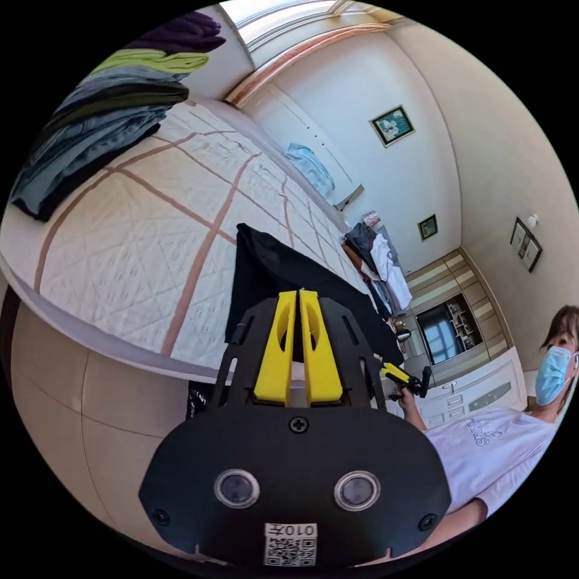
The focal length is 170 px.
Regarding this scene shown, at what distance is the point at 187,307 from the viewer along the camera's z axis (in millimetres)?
189

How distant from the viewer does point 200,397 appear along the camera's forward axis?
36.5cm

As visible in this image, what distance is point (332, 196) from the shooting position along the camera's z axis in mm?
1969

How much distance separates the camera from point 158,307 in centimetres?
16.2

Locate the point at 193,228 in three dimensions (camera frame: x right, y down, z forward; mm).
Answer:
(-146, -100, 218)

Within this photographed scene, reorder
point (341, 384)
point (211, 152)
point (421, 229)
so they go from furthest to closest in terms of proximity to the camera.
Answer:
point (421, 229), point (211, 152), point (341, 384)

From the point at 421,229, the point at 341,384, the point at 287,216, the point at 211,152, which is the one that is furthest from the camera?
the point at 421,229

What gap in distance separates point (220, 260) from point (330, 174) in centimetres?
262.0

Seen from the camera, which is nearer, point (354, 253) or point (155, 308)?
point (155, 308)

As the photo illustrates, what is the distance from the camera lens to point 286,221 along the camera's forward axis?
0.529 metres

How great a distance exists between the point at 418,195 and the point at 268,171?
10.643 feet

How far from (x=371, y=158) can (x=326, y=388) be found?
3.023 metres

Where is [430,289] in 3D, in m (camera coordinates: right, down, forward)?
(3.755, -0.147, 3.637)

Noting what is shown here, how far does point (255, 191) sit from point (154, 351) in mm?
492

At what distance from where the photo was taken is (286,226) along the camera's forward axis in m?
0.501

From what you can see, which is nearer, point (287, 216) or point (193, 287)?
point (193, 287)

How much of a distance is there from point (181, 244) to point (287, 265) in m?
0.224

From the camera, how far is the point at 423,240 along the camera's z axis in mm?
3160

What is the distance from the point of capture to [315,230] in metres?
0.752

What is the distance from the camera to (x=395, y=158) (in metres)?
1.819

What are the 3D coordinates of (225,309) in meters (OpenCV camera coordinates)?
(-0.092, 0.019, 0.228)

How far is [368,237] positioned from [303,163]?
48.83 inches

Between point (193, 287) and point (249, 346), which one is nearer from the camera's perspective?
point (249, 346)
